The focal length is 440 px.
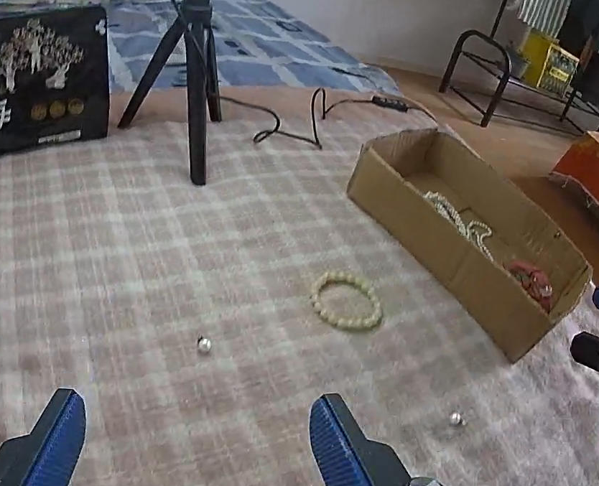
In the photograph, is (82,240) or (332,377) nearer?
(332,377)

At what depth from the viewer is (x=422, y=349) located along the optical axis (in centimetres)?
34.8

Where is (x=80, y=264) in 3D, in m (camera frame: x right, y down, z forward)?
(-0.166, 0.015, 0.308)

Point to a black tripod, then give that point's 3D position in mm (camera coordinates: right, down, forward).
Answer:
(202, 71), at (-86, -167, 399)

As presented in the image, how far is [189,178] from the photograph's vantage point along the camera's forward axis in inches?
16.73

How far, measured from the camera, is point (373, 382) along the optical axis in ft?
1.017

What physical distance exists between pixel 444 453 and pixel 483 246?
10.39 inches

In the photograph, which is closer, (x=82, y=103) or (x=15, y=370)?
(x=15, y=370)

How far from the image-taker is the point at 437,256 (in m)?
0.408

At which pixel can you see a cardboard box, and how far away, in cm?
[430, 236], 40.5 cm

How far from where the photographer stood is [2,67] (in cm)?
33.4

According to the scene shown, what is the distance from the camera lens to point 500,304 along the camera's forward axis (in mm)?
366

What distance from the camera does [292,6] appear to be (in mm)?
1695

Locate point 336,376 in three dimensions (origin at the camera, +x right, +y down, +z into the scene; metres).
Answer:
(0.029, 0.093, 0.304)

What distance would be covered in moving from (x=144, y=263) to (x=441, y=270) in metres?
0.270

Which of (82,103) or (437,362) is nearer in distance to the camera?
(437,362)

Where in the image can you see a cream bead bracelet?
(345, 301)

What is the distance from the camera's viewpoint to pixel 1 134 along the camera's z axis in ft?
1.193

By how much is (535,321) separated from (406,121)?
17.31 inches

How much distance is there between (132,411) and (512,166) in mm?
1779
